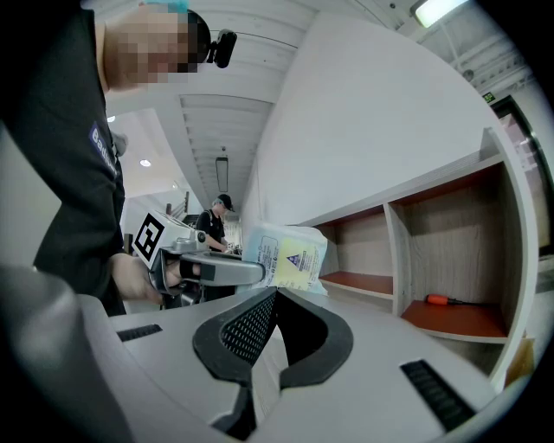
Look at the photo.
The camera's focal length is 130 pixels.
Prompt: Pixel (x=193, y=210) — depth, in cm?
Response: It's 466.6 centimeters away.

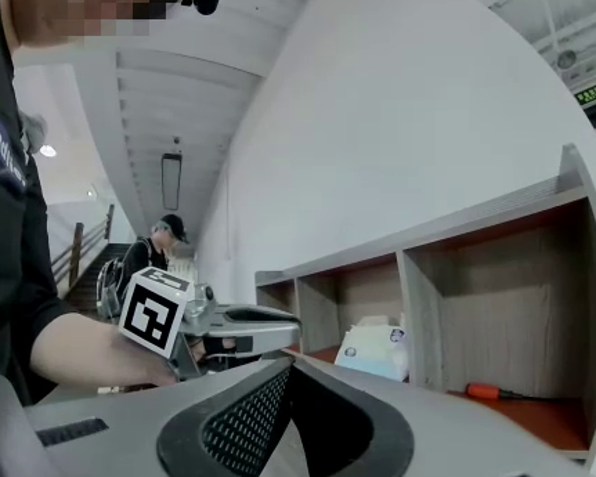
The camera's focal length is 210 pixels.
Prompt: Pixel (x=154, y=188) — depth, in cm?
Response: It's 239.6 centimeters away.

